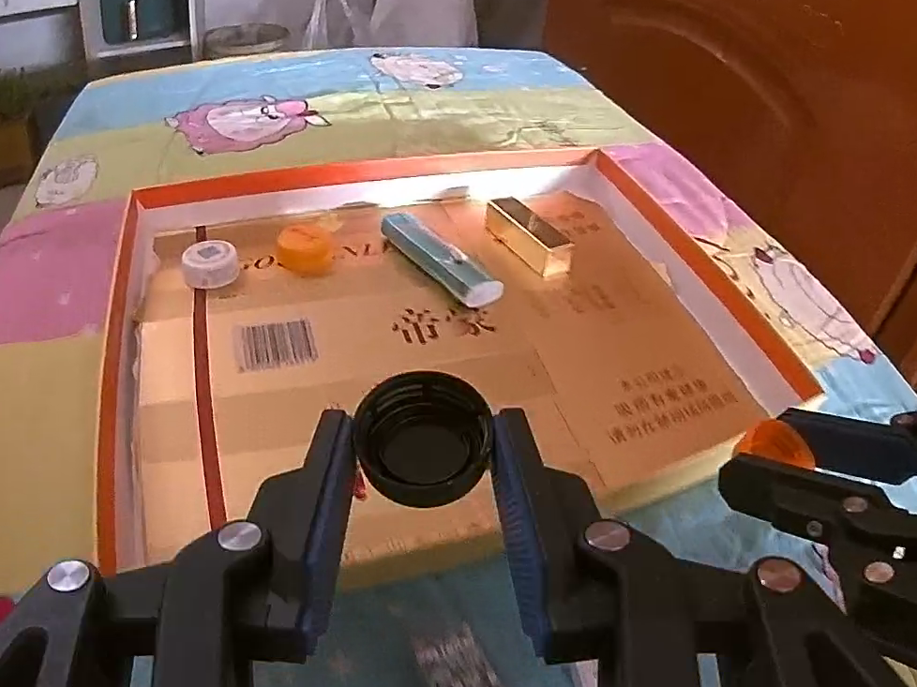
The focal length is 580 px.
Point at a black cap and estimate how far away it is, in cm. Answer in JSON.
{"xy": [423, 453], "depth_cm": 11.5}
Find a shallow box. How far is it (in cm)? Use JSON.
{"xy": [109, 373], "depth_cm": 20.2}
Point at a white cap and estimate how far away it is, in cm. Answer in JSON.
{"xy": [209, 265], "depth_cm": 27.2}
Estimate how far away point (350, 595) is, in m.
0.174
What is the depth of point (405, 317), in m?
0.269
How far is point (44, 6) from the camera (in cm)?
119.8
